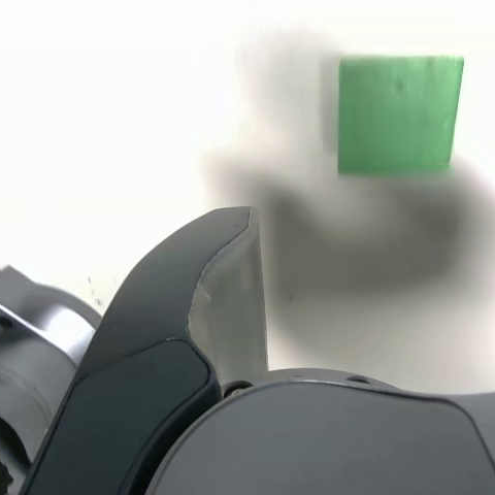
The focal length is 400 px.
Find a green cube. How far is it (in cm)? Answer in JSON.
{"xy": [397, 100], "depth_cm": 17.2}
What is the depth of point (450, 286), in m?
0.209
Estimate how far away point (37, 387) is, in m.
0.239
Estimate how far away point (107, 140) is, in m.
0.212
